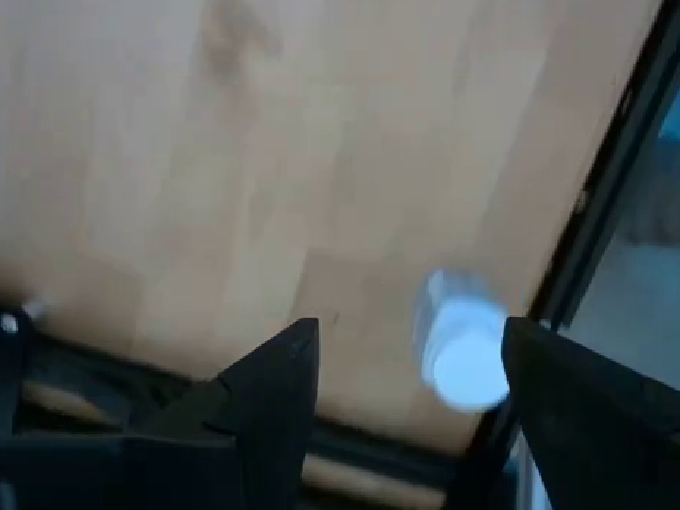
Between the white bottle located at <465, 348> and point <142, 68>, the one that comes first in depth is the white bottle located at <465, 348>.
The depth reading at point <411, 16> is 10.8 inches.
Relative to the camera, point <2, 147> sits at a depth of 12.2 inches.
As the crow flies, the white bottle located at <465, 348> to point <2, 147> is 12.2 inches.
